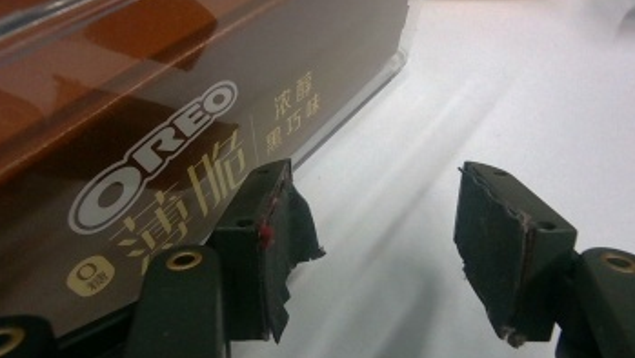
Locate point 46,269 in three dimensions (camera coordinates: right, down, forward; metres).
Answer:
(-0.049, 0.016, 0.073)

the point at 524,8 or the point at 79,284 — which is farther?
the point at 524,8

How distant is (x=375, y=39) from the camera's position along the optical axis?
5.36 inches

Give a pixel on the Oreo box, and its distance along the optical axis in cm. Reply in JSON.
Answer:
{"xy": [135, 126], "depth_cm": 7.3}

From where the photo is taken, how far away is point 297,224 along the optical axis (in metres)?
0.091

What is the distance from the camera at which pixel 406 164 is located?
0.456 feet

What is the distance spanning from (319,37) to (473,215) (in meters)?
0.062

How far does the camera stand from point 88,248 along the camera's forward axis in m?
0.079

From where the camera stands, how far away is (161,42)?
70mm

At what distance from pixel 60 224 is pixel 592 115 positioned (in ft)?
0.599

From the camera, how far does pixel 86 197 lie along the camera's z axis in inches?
2.85

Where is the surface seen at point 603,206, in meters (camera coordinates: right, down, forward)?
(0.099, 0.010, 0.131)

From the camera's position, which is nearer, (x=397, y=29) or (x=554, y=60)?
(x=397, y=29)

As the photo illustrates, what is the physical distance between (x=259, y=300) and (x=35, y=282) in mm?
40

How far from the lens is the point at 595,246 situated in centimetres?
12.2

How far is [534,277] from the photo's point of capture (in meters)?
0.066

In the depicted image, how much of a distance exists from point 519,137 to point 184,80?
0.411 feet

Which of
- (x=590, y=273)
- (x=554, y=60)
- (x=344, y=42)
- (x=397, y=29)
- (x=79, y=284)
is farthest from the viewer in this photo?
(x=554, y=60)
